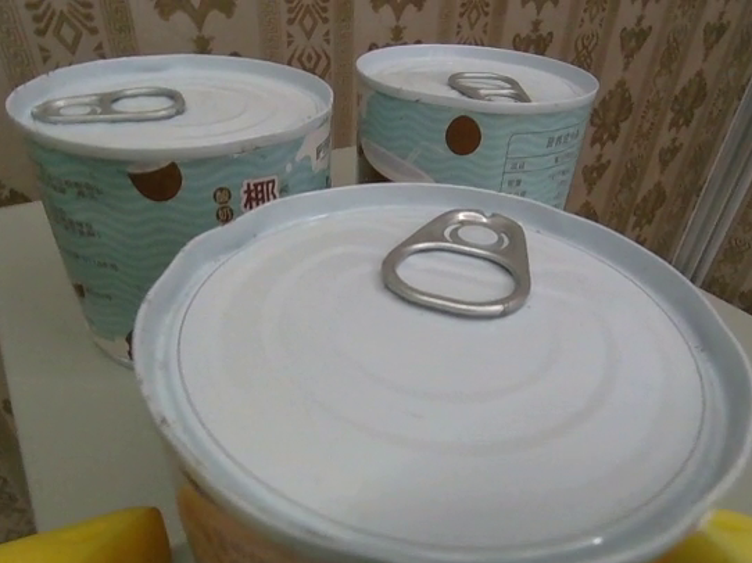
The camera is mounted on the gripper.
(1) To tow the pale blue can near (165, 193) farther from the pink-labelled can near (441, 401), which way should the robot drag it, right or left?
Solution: left
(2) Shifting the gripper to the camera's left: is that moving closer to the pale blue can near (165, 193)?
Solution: yes
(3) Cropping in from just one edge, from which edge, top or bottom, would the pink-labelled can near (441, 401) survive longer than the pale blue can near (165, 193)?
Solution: top
